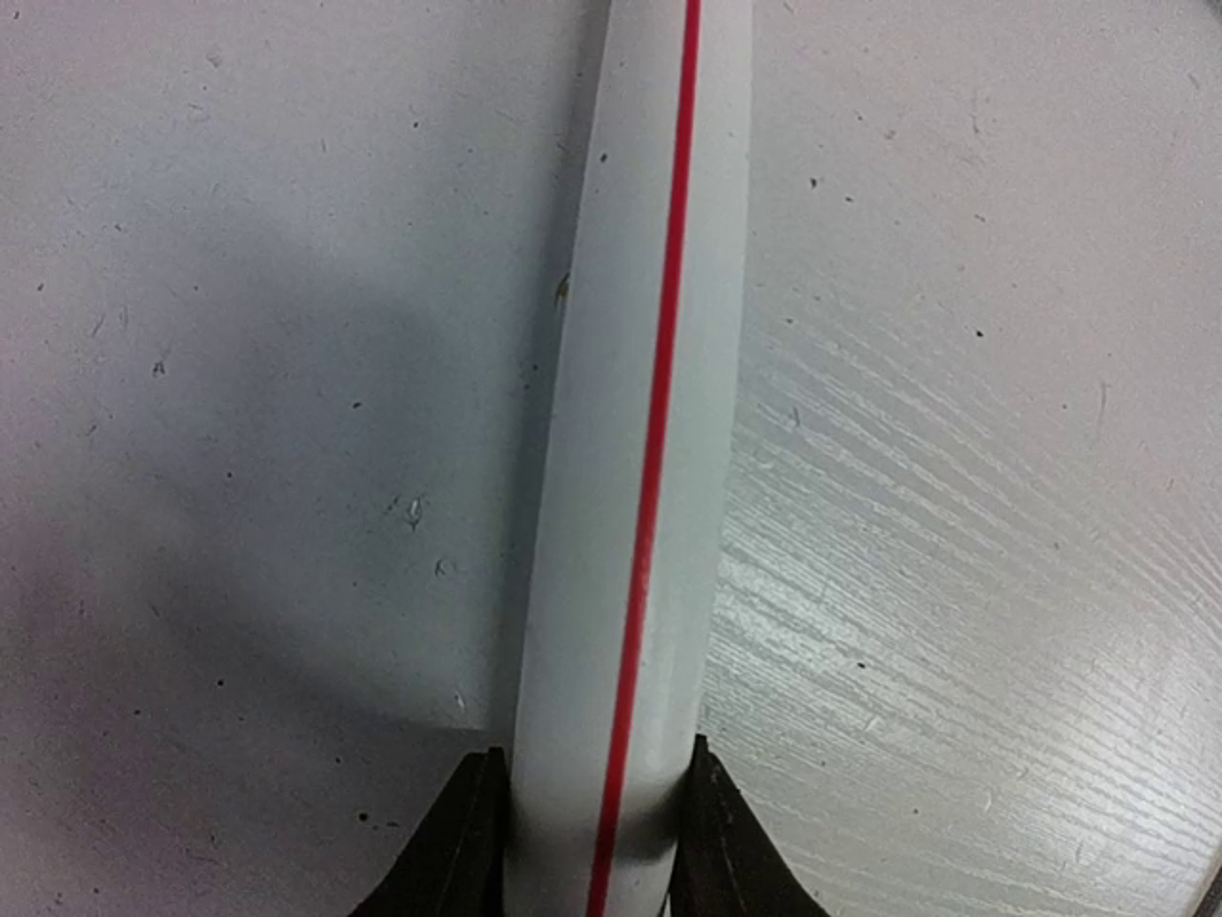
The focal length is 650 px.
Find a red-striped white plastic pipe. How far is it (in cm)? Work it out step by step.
Pixel: (638, 444)
Edges: (549, 449), (725, 469)
Size in pixels = sqrt((725 - 549)^2 + (469 - 449)^2) = 177 px
Physical size ≈ 2.7 cm
Distance = focal length * physical size / size in pixels = 650 * 2.7 / 177 = 9.9 cm
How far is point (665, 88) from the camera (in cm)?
9.9
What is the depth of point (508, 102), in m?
0.106
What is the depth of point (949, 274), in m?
0.109
